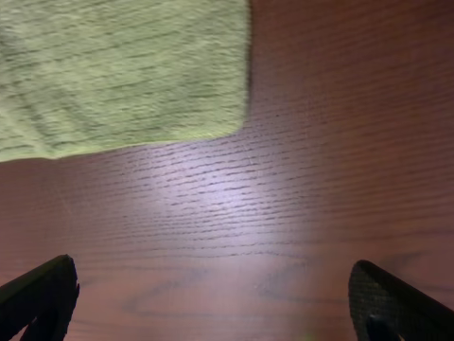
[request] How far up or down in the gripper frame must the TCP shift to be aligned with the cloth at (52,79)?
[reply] 0.043 m up.
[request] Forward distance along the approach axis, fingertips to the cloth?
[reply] 0.127 m.
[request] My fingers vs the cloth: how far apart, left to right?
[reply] 0.101 m left.
